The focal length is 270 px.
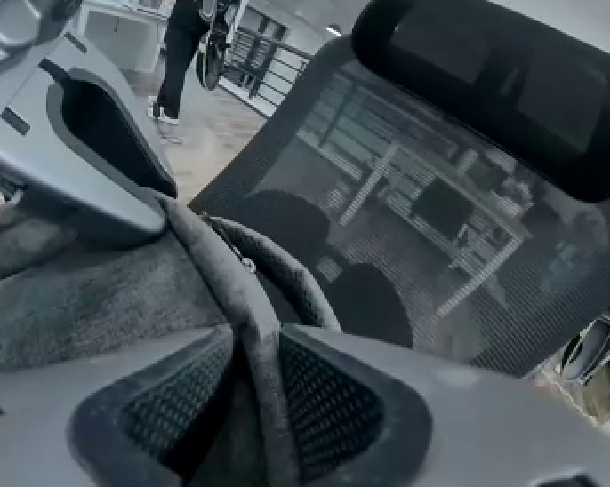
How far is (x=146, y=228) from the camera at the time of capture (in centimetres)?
11.3

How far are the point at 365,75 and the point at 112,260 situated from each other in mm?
393

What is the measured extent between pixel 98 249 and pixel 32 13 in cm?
11.7

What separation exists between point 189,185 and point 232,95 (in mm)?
2466

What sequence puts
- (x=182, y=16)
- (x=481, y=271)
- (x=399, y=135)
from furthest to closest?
1. (x=182, y=16)
2. (x=399, y=135)
3. (x=481, y=271)

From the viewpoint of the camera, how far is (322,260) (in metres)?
0.336

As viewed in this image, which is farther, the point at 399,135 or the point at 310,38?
the point at 310,38

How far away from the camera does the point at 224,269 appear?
0.406 feet

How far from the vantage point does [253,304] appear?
11.9 cm

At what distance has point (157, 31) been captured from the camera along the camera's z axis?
6.923 feet

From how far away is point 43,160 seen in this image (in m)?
0.064

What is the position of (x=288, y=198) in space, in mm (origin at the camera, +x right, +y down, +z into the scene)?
(-21, -62, 366)

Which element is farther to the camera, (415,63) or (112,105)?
(415,63)

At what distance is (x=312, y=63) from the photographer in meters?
0.391

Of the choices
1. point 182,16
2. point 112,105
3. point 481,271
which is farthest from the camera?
point 182,16

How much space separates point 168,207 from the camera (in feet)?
0.435

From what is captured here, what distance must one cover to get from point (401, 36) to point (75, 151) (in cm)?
38.4

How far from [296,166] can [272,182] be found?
41 mm

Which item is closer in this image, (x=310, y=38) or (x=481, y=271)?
(x=481, y=271)

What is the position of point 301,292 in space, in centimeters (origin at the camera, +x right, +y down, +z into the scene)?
(-0.2, 2.8, 15.5)

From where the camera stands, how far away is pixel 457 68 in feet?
0.872

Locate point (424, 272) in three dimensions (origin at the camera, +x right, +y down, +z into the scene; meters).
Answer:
(0.130, 0.034, 0.293)

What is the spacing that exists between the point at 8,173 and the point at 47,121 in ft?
0.089
